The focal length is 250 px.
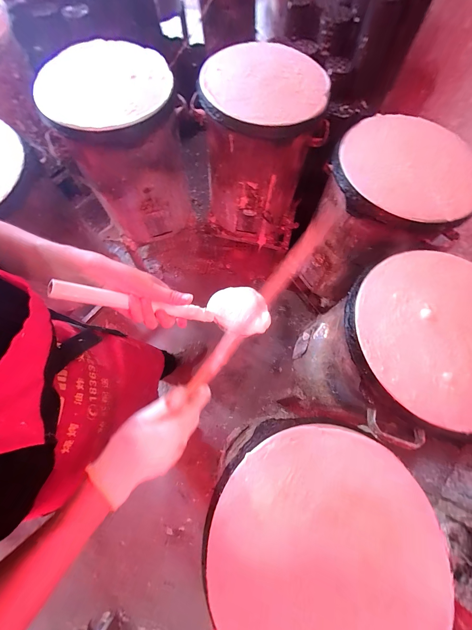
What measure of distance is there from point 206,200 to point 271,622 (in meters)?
1.758

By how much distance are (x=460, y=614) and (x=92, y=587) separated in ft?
4.930

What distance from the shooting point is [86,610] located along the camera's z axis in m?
0.984

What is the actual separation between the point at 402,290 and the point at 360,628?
56.9 cm

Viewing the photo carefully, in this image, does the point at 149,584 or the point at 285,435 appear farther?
the point at 149,584

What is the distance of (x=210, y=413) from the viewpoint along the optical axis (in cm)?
122.2

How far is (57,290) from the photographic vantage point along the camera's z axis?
0.286 m

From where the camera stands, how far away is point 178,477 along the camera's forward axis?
3.637 feet

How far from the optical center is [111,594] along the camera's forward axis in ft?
3.320

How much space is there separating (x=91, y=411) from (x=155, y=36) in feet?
6.175

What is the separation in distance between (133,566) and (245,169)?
1599 mm

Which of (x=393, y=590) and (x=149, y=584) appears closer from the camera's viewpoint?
(x=393, y=590)

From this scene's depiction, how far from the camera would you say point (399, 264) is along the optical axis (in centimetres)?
56.9

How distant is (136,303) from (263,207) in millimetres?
778

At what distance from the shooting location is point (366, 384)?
1.661 ft

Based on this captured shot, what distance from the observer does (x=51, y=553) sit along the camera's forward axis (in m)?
0.258

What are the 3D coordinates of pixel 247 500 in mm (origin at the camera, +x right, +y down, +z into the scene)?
(19, 305, 416)

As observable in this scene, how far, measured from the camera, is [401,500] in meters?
0.416

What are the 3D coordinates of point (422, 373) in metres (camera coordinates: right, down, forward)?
(0.364, 0.114, 0.492)

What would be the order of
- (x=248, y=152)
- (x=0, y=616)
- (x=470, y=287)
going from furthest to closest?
(x=248, y=152)
(x=470, y=287)
(x=0, y=616)

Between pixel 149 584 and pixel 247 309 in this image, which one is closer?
pixel 247 309

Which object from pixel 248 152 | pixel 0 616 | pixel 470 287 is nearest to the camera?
pixel 0 616

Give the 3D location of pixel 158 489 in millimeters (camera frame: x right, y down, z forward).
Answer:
(-341, 768, 1118)
